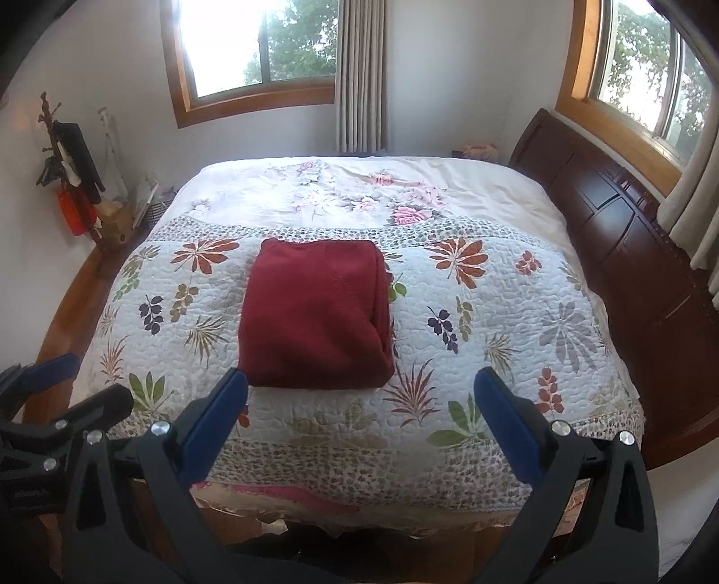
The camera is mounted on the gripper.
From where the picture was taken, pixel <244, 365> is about 0.27 m away.
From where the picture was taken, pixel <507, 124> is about 1.69 m away.
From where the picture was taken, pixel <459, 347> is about 0.33 m away.
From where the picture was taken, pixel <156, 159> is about 1.74 m away.
